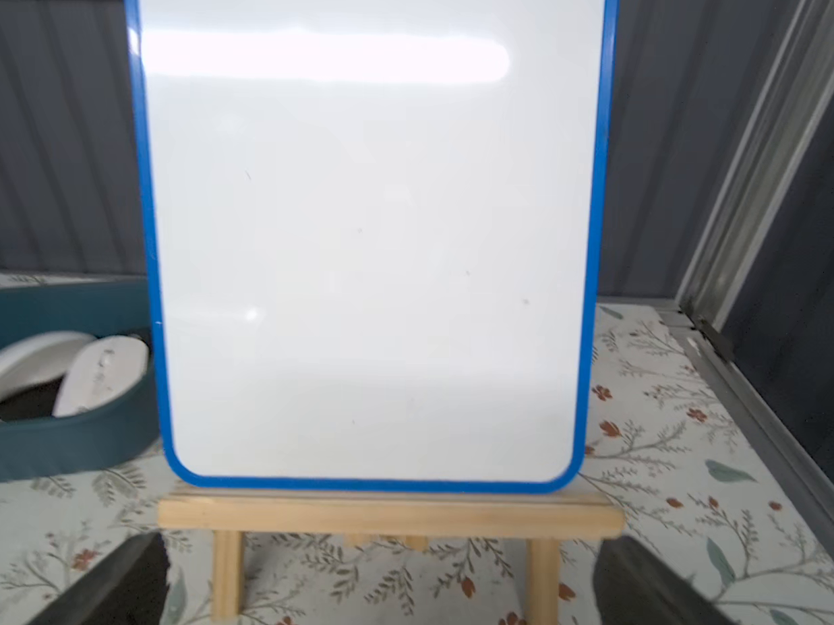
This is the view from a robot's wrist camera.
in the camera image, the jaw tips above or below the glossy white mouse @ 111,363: below
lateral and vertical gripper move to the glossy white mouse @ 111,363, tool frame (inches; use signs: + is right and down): [-9, 4]
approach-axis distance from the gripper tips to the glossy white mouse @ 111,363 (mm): 233
